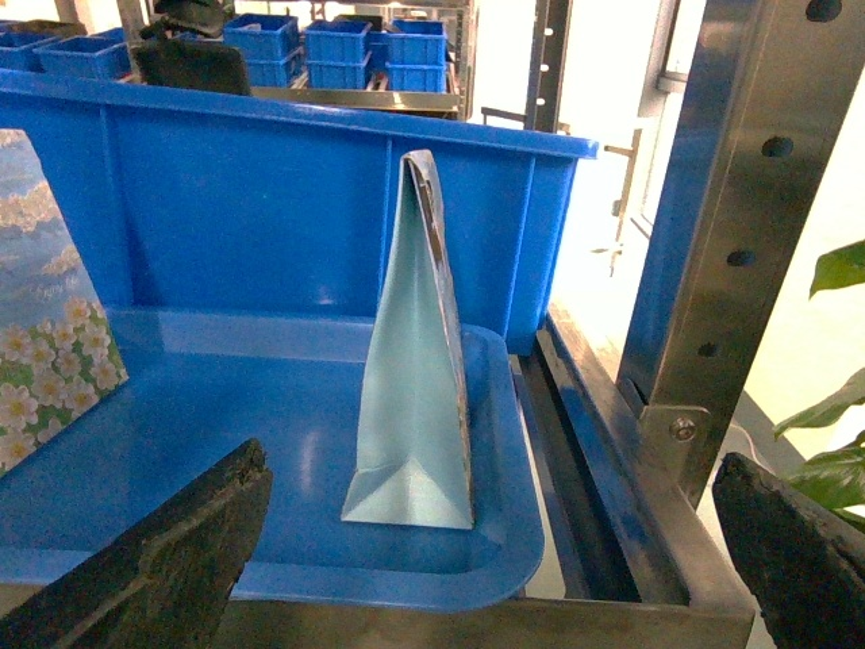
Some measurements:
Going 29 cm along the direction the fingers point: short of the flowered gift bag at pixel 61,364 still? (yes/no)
no
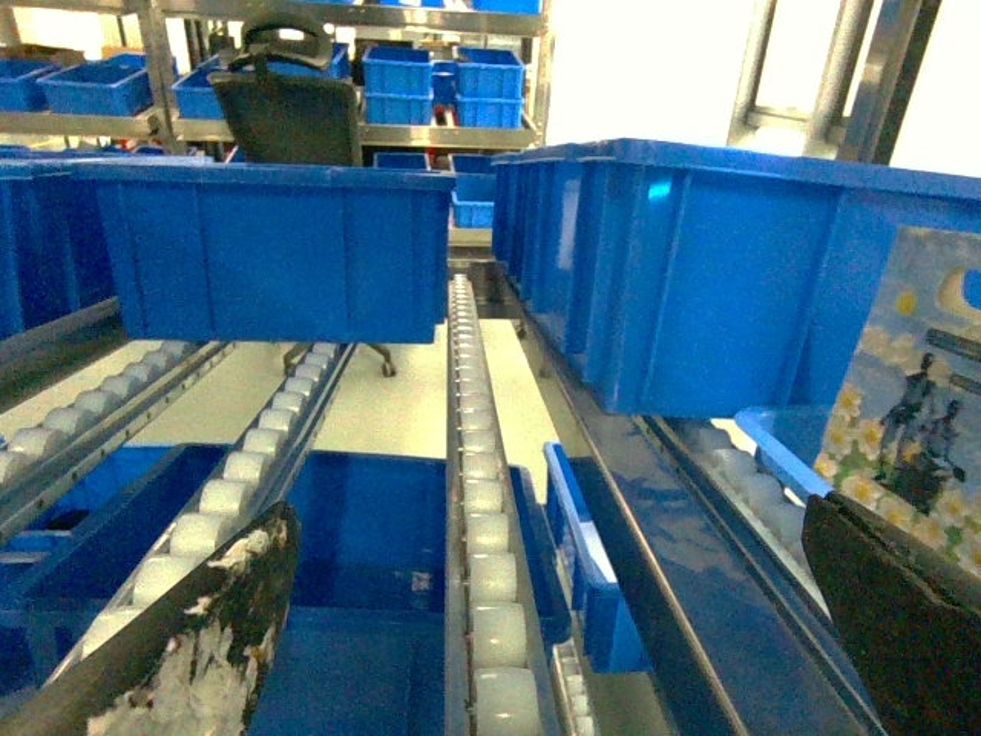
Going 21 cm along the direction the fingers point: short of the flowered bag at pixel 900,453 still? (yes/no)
no
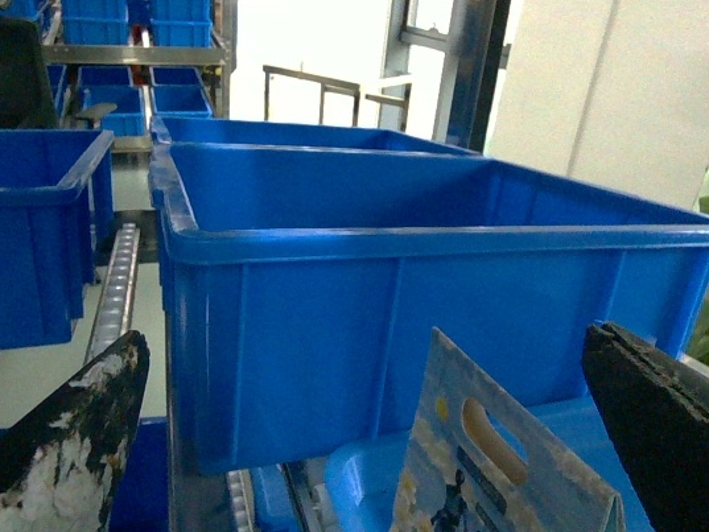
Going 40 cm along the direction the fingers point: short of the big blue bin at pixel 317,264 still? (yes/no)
no
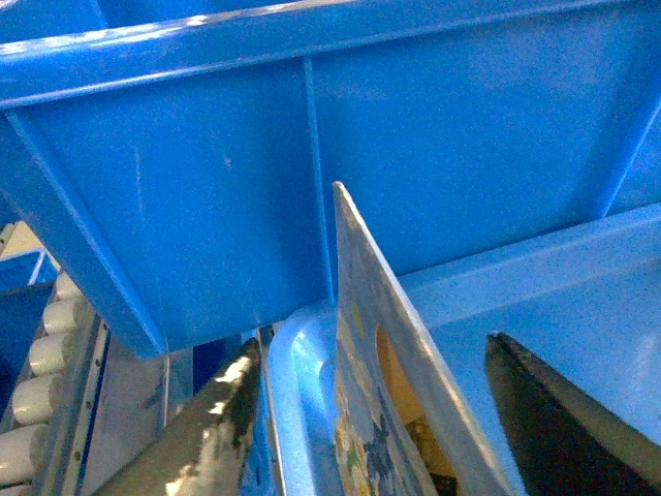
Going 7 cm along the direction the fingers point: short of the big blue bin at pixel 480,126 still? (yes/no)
yes
